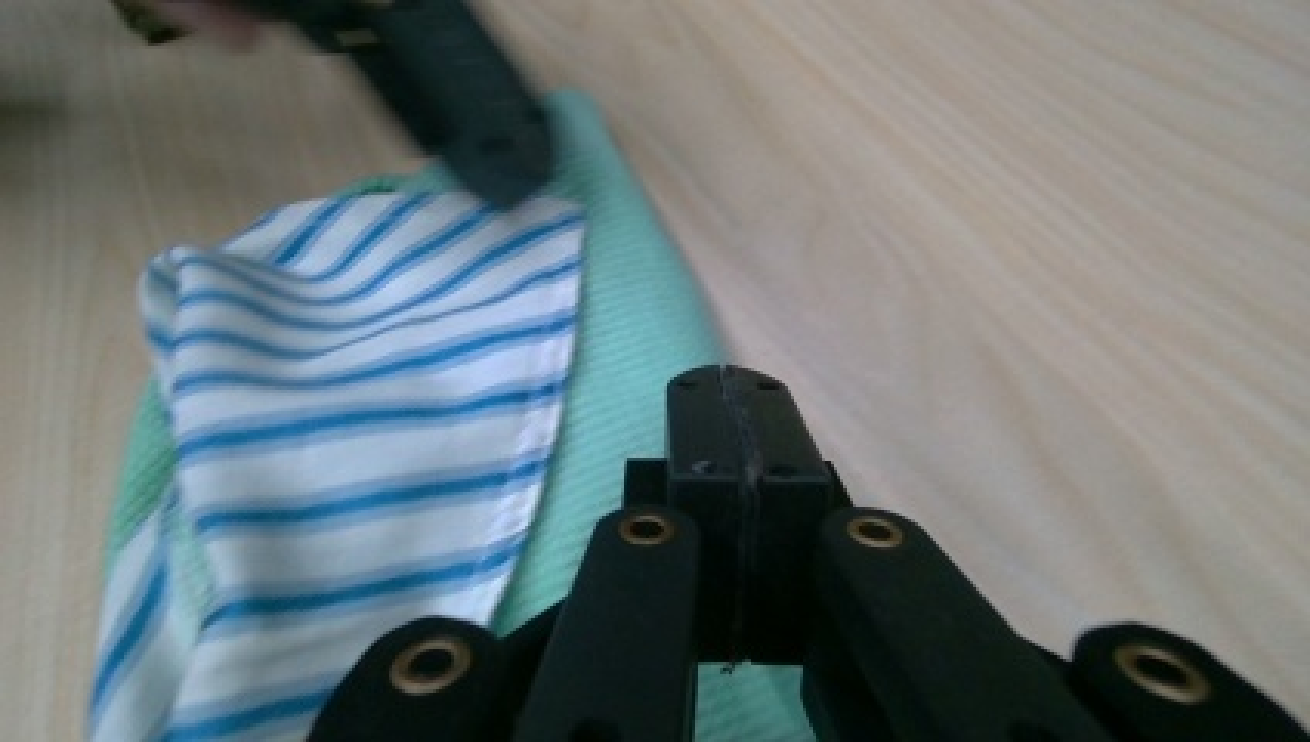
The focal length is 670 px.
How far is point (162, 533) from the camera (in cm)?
13.9
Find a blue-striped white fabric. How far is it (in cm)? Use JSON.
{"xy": [363, 335], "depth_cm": 16.8}
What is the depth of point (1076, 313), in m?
0.160
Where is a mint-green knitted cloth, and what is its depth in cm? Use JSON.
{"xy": [647, 335], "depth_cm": 16.2}
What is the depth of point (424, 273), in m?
0.177
